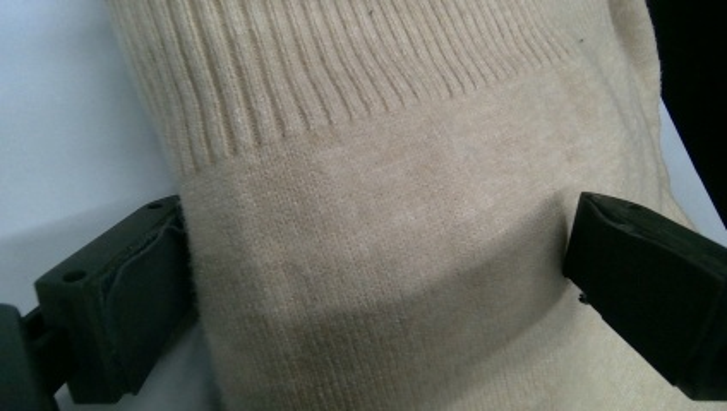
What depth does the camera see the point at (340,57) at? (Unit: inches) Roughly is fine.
Looks like 3 inches.

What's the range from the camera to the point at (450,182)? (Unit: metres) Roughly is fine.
Its depth is about 0.07 metres.

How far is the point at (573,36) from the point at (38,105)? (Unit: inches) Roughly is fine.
Roughly 5 inches in a straight line.

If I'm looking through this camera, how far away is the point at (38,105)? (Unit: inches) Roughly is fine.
The point at (38,105) sits about 3 inches away.

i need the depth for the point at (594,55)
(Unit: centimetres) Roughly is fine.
Looks like 11 centimetres.

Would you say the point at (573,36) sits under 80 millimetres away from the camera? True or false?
false

